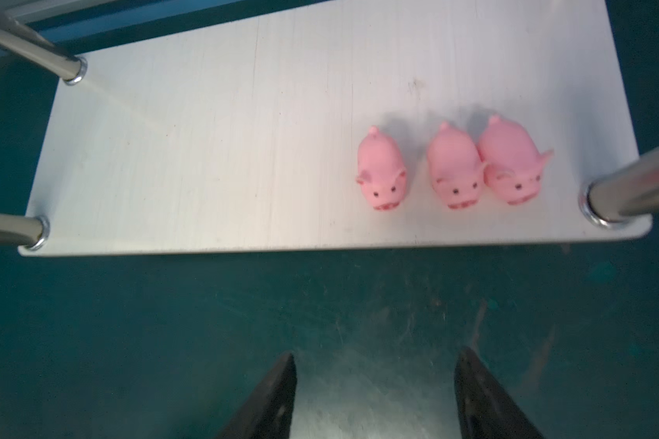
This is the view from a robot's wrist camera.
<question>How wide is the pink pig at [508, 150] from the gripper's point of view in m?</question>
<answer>0.039</answer>
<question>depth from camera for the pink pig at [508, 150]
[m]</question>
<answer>0.152</answer>
